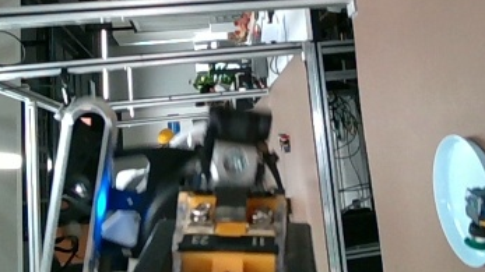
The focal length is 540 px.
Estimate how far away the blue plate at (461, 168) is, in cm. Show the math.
True size ≈ 18.5 cm
Edges: (456, 135), (482, 265)
Size in pixels = √((482 − 456)² + (265 − 135)²) = 133 px
Depth = focal length × true size ÷ size in pixels = 540 × 18.5 ÷ 133 = 75.1 cm
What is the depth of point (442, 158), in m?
0.855
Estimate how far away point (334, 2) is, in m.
1.349
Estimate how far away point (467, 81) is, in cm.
79.5
